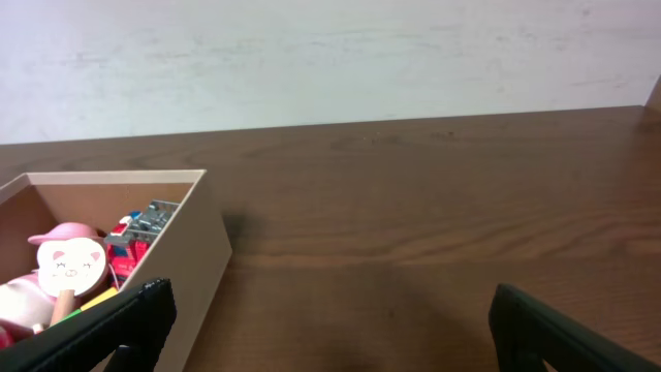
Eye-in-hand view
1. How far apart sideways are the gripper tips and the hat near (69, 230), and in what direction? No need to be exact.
23 cm to the left
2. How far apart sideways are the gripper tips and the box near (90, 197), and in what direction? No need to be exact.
22 cm to the left
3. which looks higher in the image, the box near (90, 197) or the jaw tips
the box near (90, 197)
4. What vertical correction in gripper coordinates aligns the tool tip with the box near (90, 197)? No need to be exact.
7 cm down
